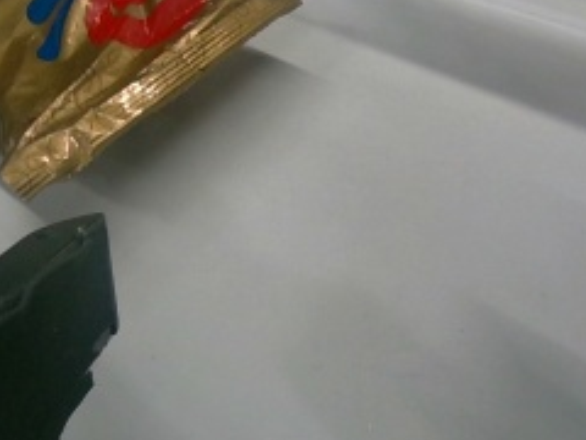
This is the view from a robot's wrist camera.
### Distance from camera to the surface at (201,204): does it exceed 10 centimeters? Reply YES or NO.
YES

### Is distance camera to the surface at (452,363) smaller than 20 centimeters? Reply YES or NO.
YES

### Give me the depth of the surface at (377,45). Roughly is fine. Tell me briefly.
Approximately 18 centimeters.

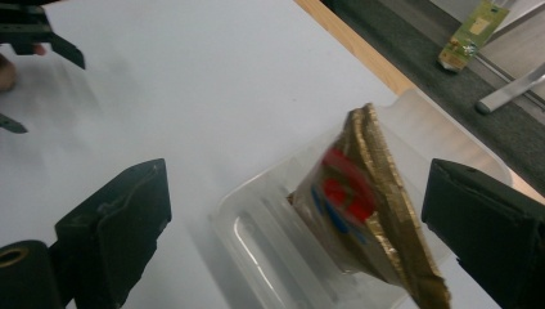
### Distance from camera to the surface at (171,62): does it exceed 70 centimeters? Reply YES or NO.
NO

### Is distance camera to the surface at (169,179) smaller than 70 centimeters? Reply YES or NO.
YES

### Give me the depth of the surface at (450,193). Roughly is fine. Tell me briefly.
Approximately 8 centimeters.

